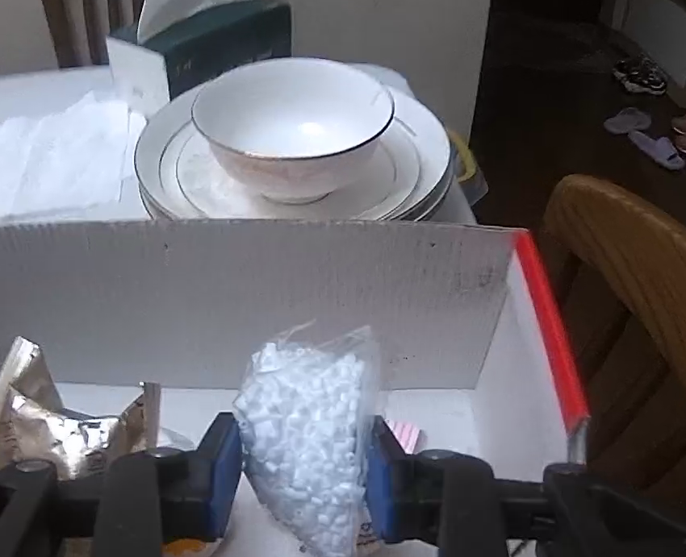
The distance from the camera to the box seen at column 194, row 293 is 25.3 cm.
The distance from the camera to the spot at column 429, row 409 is 29.6 cm.
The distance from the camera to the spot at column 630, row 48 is 247.3 cm.
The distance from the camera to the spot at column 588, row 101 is 213.7 cm.
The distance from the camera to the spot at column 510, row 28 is 255.0 cm.
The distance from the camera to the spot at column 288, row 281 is 25.0 cm.
